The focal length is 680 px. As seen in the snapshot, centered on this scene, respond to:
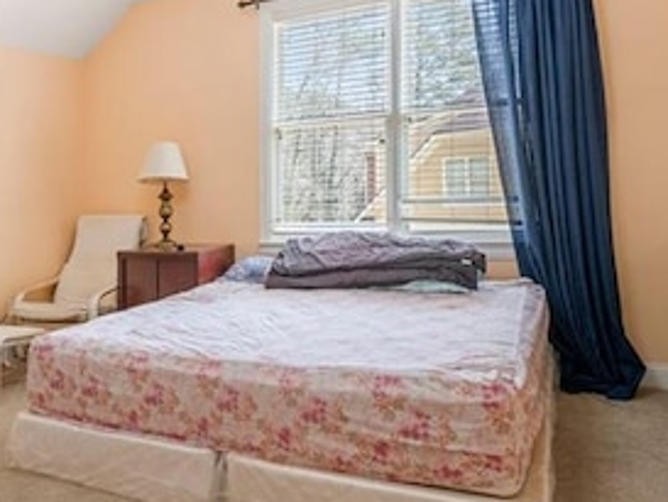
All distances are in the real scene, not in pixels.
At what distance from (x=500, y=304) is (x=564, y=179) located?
88 cm

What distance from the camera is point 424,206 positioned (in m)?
4.34

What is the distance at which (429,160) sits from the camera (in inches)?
170

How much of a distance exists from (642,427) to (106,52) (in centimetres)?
410

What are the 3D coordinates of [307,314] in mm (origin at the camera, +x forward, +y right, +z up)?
(3236, -150, -278)

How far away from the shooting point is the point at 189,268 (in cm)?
427

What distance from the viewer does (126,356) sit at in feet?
8.35

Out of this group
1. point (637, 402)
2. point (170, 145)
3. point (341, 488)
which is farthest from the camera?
point (170, 145)

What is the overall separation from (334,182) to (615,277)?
1.63m

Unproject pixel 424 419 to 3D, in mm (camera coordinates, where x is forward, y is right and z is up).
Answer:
(2253, 242, -491)

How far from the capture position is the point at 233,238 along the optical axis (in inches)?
189

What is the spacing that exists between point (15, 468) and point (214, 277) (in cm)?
200

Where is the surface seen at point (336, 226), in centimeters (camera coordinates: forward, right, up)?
(457, -2, 18)

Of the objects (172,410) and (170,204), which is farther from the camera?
(170,204)

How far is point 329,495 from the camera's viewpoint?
91.1 inches

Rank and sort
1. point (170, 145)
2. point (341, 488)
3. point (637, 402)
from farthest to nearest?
1. point (170, 145)
2. point (637, 402)
3. point (341, 488)

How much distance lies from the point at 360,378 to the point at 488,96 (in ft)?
7.41

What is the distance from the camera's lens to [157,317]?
304cm

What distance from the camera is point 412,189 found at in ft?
14.3

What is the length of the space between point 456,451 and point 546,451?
1.67 ft

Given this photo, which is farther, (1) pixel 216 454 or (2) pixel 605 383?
(2) pixel 605 383

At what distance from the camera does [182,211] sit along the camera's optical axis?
16.1 feet
